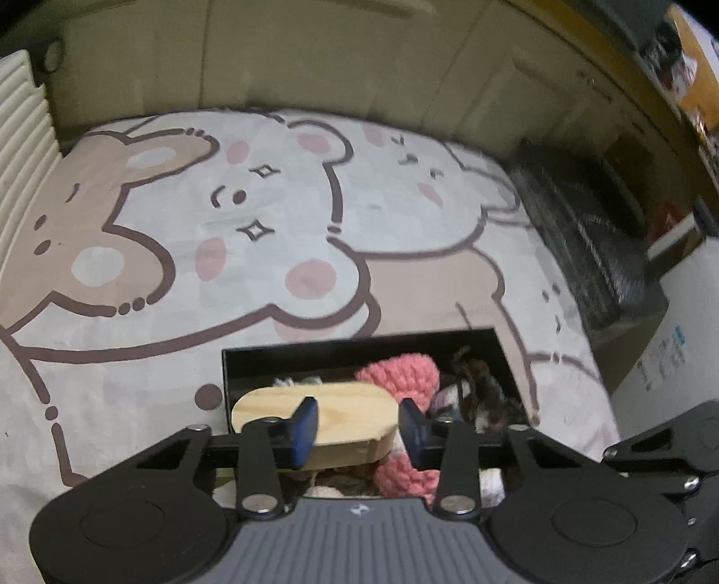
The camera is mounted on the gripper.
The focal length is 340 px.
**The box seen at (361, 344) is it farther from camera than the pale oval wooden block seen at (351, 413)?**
yes

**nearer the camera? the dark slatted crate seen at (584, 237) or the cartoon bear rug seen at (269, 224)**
the cartoon bear rug

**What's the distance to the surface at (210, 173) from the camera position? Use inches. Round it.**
12 in

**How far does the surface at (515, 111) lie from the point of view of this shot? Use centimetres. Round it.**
43 cm

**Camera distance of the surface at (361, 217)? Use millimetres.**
334 mm

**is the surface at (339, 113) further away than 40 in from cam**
no

